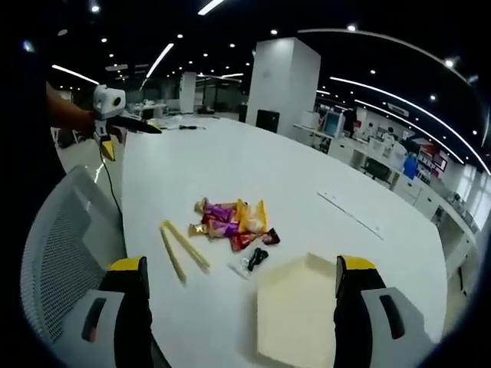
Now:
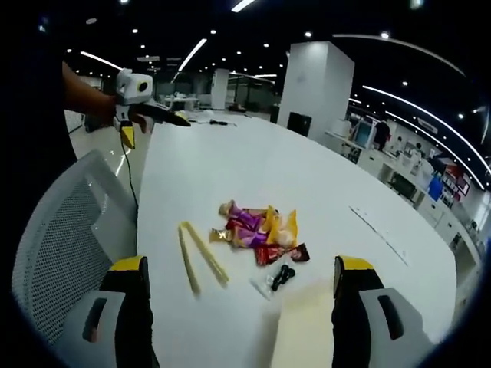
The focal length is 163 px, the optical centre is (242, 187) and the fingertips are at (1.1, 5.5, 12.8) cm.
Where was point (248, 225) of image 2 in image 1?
[221, 218]
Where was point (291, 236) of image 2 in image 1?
[260, 223]
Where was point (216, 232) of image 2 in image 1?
[194, 227]
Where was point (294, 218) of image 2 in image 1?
[262, 207]
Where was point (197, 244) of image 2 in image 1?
[178, 239]
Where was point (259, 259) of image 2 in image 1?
[234, 246]
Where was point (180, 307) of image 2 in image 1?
[171, 295]
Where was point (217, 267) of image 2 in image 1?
[198, 257]
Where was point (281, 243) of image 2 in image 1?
[251, 230]
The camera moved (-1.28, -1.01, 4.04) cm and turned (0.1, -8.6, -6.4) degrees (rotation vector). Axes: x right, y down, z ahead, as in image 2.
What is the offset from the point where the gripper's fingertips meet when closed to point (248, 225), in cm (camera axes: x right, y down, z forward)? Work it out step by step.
Same point in image 1: (221, 218)
Lens distortion: small
Corrected for the turn = (221, 218) rotated by (-0.1, 8.6, 6.4) degrees = (242, 217)
Disparity in y = 217 - 225 = -8 px, too small to triangulate
Depth by eye: about 30.5 cm
Right of the camera: about 1.2 cm
Down from the camera: about 7.4 cm
From the fingertips = (right, down, depth) - fingertips = (1.2, 7.4, 30.5) - (1.1, 5.5, 12.8) = (0.1, 1.9, 17.7) cm
Would closing now pinch that exact spot? no
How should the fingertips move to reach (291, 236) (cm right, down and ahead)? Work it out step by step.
Same point in image 1: (260, 223)
Lens distortion: too large to triangulate
Depth by eye: about 28.6 cm
Right of the camera: about 9.1 cm
Down from the camera: about 9.3 cm
From the fingertips = (right, down, depth) - fingertips = (9.1, 9.3, 28.6) - (1.1, 5.5, 12.8) = (8.0, 3.8, 15.8) cm
Would closing now pinch that exact spot? no
